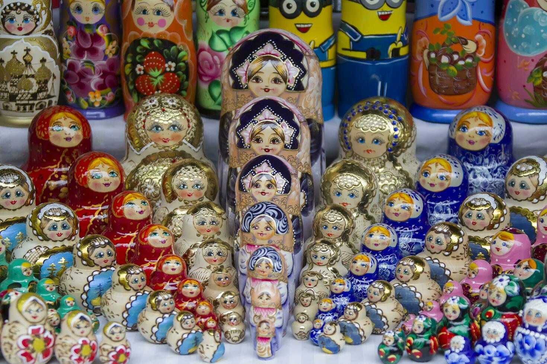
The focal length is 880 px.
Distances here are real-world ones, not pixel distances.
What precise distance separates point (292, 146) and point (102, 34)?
3.32 feet

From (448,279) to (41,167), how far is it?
4.70ft

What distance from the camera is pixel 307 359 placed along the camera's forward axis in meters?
2.37

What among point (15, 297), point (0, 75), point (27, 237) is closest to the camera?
point (15, 297)

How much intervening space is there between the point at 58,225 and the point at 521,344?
137 centimetres

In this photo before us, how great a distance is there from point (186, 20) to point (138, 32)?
0.61 ft

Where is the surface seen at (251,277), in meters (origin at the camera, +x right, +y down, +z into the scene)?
(-0.06, 0.26, 2.41)

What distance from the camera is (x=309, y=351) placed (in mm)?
2412

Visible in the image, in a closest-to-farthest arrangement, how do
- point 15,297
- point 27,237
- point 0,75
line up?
point 15,297 < point 27,237 < point 0,75

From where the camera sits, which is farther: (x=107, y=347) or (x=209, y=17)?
(x=209, y=17)

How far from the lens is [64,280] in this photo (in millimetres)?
2582

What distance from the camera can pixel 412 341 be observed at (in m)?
2.34

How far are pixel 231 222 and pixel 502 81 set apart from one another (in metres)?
1.25

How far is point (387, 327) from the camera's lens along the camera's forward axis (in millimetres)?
2492

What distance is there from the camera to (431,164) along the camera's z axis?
2.90m

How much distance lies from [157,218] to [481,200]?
105 cm

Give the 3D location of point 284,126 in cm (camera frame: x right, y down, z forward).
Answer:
(3, -17, 271)

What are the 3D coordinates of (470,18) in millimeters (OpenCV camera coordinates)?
(724, -604, 3244)

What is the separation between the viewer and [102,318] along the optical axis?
102 inches

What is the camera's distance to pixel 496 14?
353cm

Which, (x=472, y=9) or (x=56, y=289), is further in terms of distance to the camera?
(x=472, y=9)

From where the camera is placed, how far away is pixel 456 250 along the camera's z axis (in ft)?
8.66
